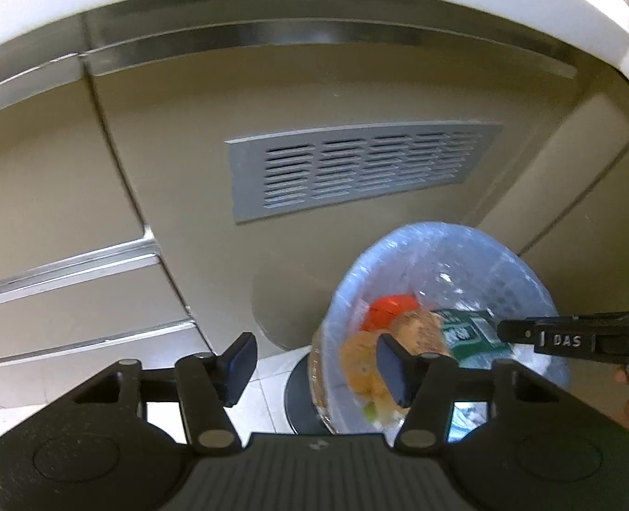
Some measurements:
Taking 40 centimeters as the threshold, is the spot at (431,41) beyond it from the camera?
No
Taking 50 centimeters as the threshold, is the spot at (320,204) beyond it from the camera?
No
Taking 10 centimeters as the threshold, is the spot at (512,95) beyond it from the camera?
Yes
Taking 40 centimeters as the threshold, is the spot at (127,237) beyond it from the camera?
No
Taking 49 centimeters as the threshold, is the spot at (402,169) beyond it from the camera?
No
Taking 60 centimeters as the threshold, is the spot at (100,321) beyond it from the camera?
No
